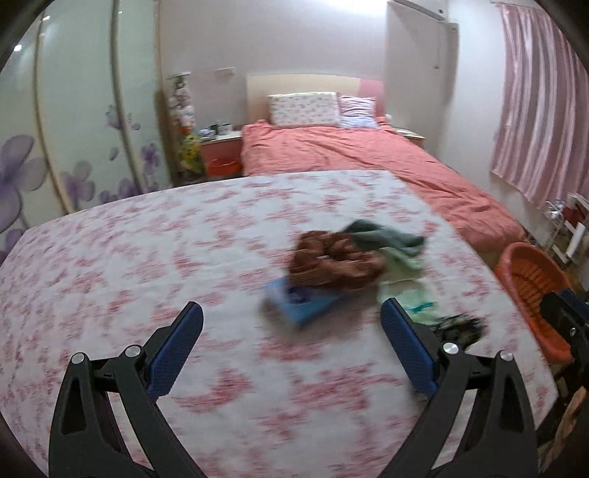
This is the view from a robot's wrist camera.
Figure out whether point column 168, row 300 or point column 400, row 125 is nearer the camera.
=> Point column 168, row 300
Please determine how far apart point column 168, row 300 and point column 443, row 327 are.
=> Approximately 27.6 centimetres
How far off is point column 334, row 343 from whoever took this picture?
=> Approximately 18.8 centimetres
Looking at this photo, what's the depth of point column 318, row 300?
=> Approximately 20.4 centimetres
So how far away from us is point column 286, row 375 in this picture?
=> Approximately 16.5 centimetres
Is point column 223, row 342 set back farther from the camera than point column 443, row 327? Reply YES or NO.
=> YES
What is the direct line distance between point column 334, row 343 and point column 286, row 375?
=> Approximately 5.3 centimetres
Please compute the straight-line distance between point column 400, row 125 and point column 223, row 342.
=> Approximately 302.7 centimetres
